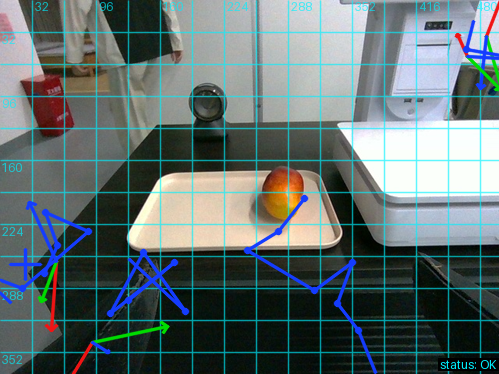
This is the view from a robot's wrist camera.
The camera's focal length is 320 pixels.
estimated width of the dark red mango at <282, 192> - 60 mm
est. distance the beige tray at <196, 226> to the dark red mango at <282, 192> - 139 mm
